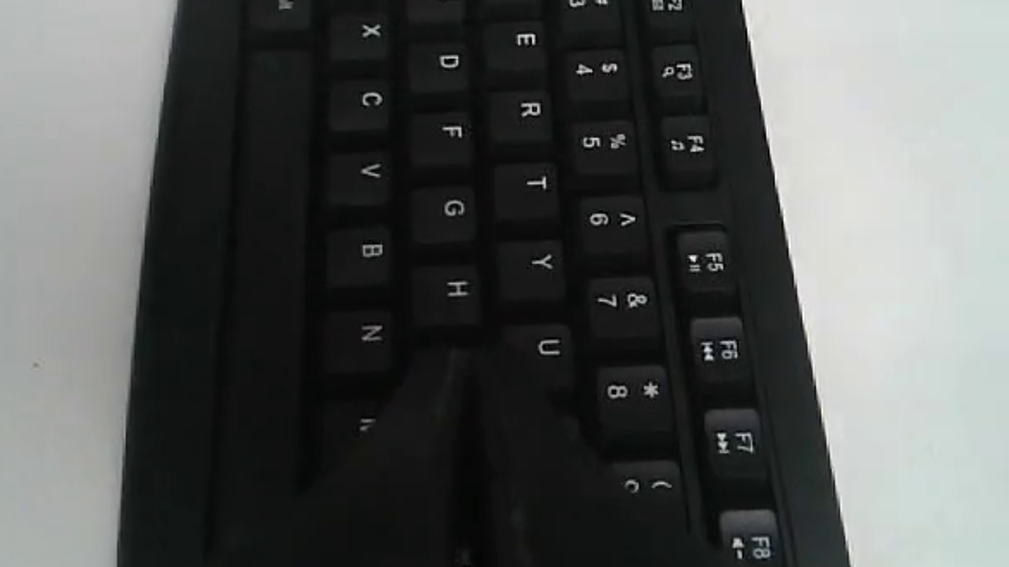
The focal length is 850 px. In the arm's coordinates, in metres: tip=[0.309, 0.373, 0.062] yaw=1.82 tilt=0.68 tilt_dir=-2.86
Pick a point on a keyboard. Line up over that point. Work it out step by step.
Keyboard: pixel (426, 93)
Where the gripper would land: (464, 469)
Error right in the image ≈ -0.010 m
Error up in the image ≈ 0.085 m
Image right, in the arm's axes = (cos(yaw), sin(yaw)) = (cos(1.82), sin(1.82)) = (-0.247, 0.969)
Image up, in the arm's axes = (-sin(yaw), cos(yaw)) = (-0.969, -0.247)
Move = error right * image right + error up * image up = -0.010 * (-0.247, 0.969) + 0.085 * (-0.969, -0.247) = (-0.080, -0.031) m
New position = tip + move = (0.309, 0.373) + (-0.080, -0.031) = (0.229, 0.342) m
Length of the move = sqrt((-0.080)^2 + (-0.031)^2) = 0.086 m
Lined up before the move (within 0.02 m)? 0.086 >= 0.02, so no
